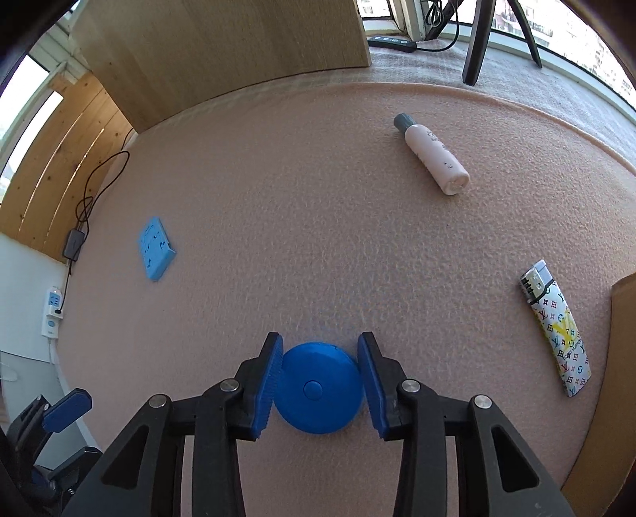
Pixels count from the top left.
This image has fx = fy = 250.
Tell me how far into the scene the pink tube at [432, 154] sits, measured from the camera.
Answer: Approx. 124 millimetres
is the surface at [409, 133] behind the flat blue stand at [156, 247] depth-wise
Answer: No
closest to cam between the pink mat at [318, 219] and the round blue disc at [318, 388]?
Answer: The round blue disc
camera distance: the surface at [217, 318] less than the surface at [274, 126]?
Answer: Yes
